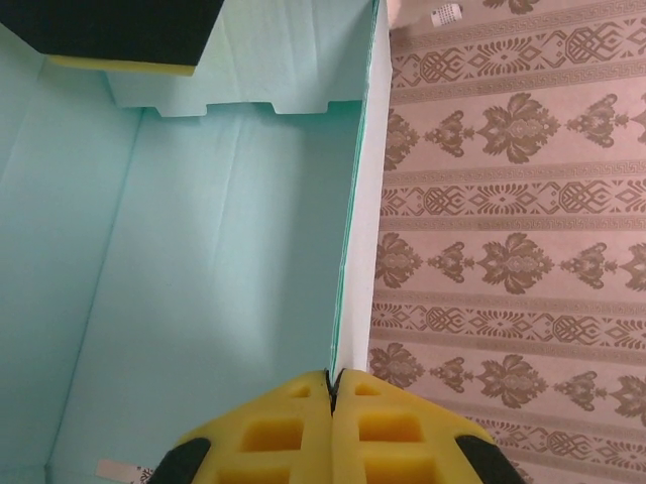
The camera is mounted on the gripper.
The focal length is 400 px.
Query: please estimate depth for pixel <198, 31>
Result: Close to 3.6 inches.
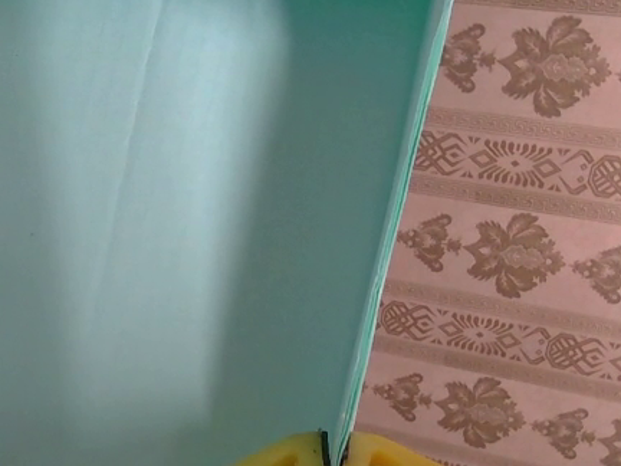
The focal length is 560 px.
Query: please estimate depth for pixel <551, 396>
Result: Close to 17.8 inches.
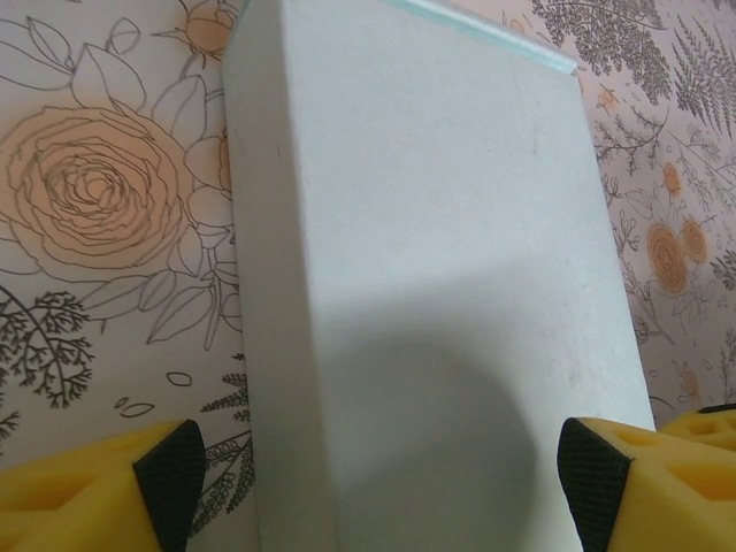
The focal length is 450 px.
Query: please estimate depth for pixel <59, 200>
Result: Close to 3.7 inches.
